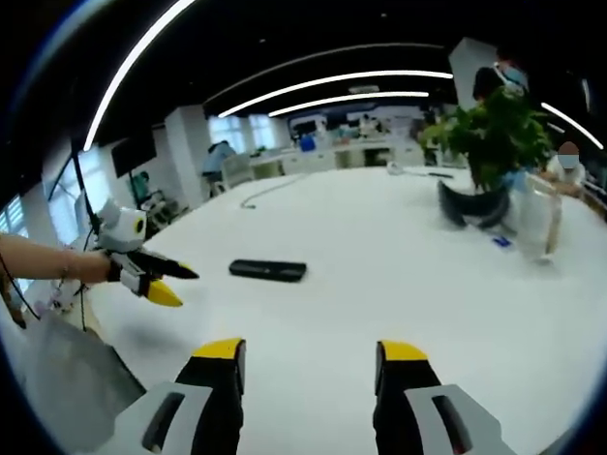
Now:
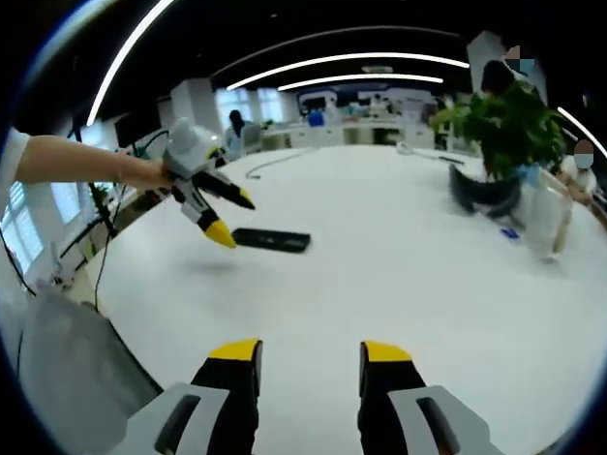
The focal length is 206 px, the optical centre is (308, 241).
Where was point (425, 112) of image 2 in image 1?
[413, 128]
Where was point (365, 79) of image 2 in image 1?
[353, 100]
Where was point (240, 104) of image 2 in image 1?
[232, 131]
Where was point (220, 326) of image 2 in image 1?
hidden
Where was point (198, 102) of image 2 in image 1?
[192, 129]
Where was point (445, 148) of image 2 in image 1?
[435, 162]
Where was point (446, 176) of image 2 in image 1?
[436, 192]
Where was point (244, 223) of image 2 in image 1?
[241, 254]
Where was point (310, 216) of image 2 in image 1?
[305, 244]
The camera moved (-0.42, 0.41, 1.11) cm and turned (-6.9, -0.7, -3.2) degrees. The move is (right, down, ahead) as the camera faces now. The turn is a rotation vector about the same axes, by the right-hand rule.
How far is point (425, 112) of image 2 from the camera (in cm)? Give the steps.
Same point in image 1: (413, 128)
Lens distortion: too large to triangulate
Estimated depth ≈ 212.6 cm
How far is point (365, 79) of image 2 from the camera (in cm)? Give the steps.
Same point in image 1: (353, 100)
Lens distortion: too large to triangulate
Estimated depth ≈ 381.1 cm
